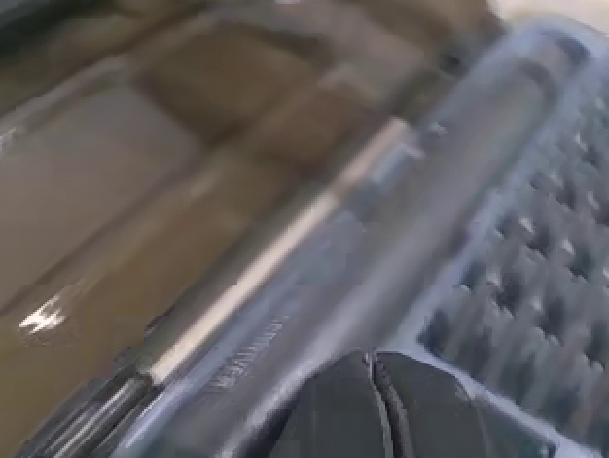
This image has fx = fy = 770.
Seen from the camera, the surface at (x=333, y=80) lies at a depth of 18.1 centimeters.
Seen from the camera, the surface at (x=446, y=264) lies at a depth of 12.6 centimeters.
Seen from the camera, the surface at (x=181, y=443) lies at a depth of 9.4 centimeters.
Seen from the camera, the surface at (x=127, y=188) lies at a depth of 14.2 centimeters.
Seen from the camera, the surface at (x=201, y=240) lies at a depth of 13.9 centimeters.
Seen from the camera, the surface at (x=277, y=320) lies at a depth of 10.8 centimeters.
